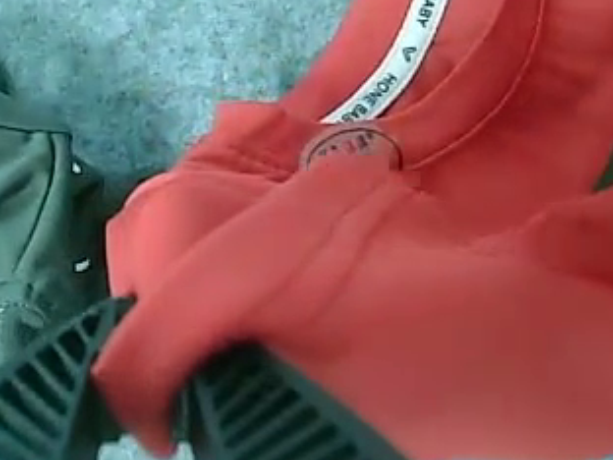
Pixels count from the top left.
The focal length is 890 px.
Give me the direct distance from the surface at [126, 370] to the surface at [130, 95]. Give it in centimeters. 20.0
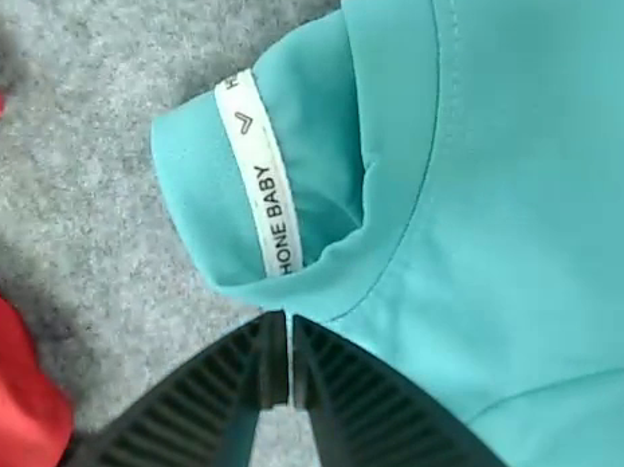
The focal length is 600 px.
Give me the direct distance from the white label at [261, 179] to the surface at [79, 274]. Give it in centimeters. 6.7
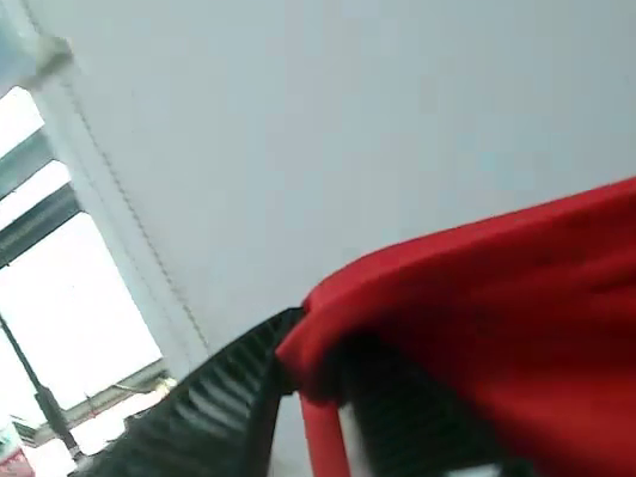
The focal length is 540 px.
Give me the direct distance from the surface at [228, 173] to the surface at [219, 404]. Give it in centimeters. 46.7
